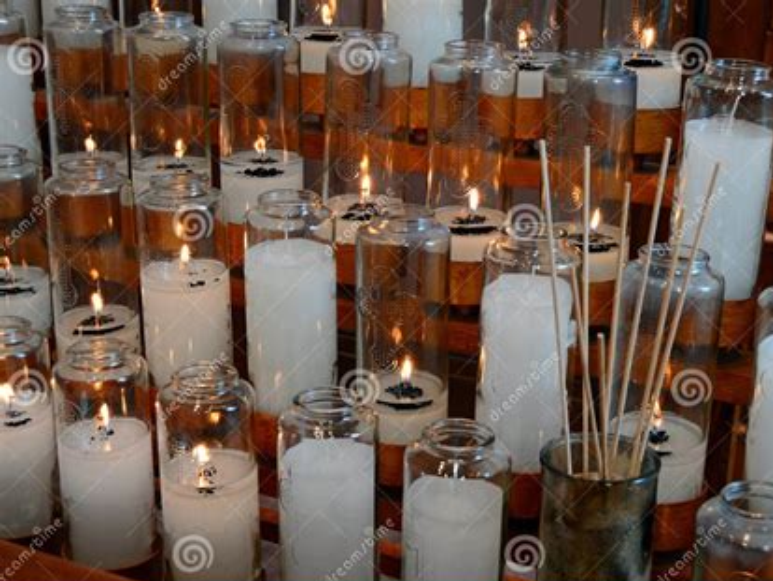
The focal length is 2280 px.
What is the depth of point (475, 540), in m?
1.624
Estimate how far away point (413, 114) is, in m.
2.201
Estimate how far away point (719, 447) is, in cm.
200.1
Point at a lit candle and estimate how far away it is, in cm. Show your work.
Location: (107, 490)
Edge pixels: (101, 406), (114, 568)
Apparent size = √((114 - 101)² + (568 - 406)²) = 163 px
Real size ≈ 12.5 cm
Depth = focal length × real size / apparent size = 2280 × 12.5 / 163 = 174.8 cm
